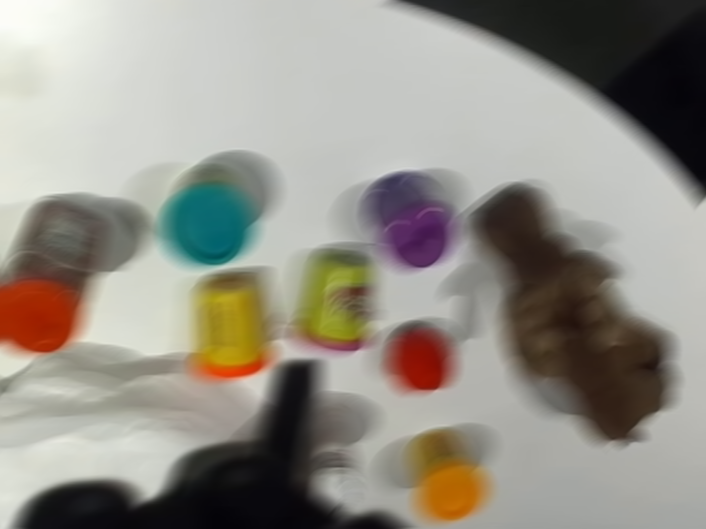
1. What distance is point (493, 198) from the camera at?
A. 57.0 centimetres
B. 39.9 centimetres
A
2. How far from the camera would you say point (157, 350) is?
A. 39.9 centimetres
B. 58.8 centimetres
B
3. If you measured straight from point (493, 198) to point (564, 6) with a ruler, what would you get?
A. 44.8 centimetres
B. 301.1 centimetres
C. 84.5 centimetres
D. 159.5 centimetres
C
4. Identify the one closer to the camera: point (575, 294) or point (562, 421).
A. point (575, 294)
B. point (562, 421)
A
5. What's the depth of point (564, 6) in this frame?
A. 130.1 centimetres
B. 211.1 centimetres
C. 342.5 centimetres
A
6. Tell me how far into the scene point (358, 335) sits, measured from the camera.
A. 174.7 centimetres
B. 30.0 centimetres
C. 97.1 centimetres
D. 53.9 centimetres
D
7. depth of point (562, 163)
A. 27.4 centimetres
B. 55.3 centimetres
B
